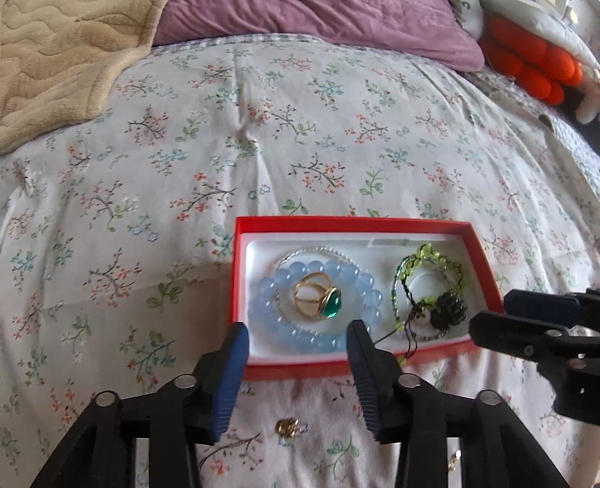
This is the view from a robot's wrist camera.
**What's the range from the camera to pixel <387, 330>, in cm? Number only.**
15.7

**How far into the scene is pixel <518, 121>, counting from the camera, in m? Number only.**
0.370

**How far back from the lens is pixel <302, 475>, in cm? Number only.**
13.8

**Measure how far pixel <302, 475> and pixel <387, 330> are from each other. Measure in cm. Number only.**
11.4

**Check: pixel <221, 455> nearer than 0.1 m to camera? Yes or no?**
No

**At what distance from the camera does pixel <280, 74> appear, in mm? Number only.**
306

